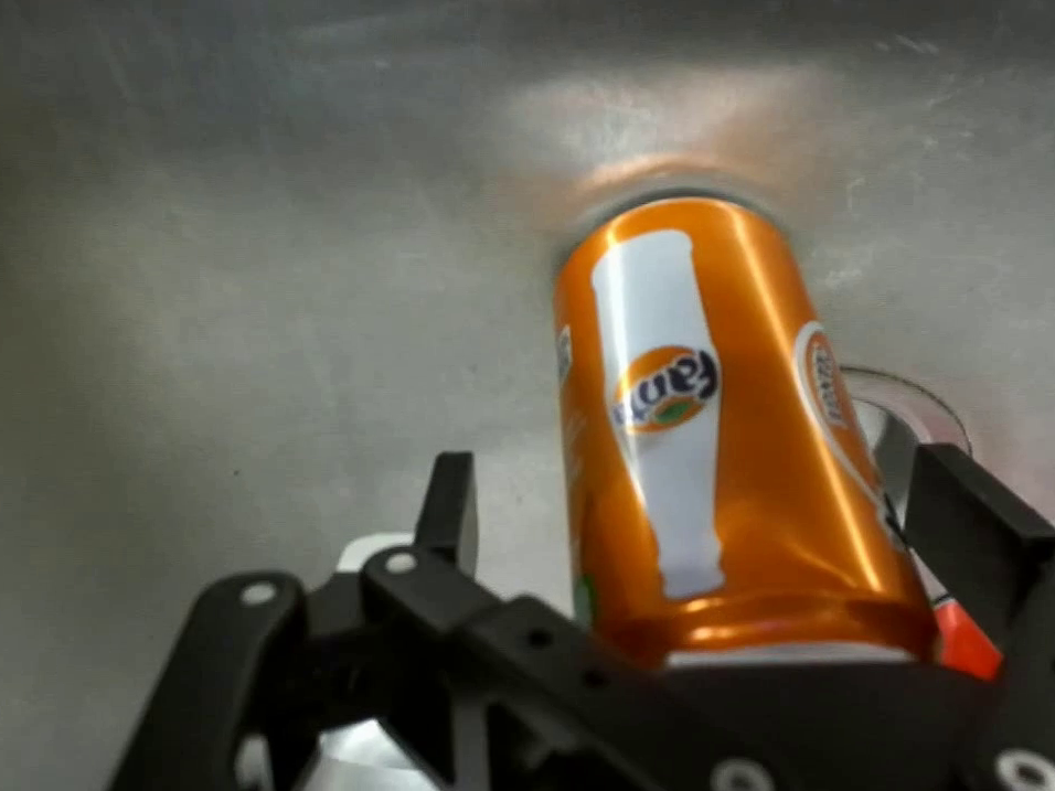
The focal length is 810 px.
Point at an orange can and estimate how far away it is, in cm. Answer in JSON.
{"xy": [741, 558], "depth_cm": 12.3}
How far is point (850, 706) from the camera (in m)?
0.09
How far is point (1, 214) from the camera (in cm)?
14.4
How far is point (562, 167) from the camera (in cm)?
16.7
